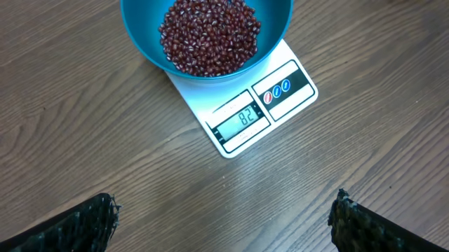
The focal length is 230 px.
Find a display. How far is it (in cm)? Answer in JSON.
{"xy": [245, 117], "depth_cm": 29.0}
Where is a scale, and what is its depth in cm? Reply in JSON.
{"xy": [242, 104], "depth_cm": 29.0}
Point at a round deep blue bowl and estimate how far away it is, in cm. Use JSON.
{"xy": [142, 11], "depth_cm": 24.9}
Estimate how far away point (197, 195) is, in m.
0.294
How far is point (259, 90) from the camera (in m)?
0.292
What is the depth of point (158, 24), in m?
0.273
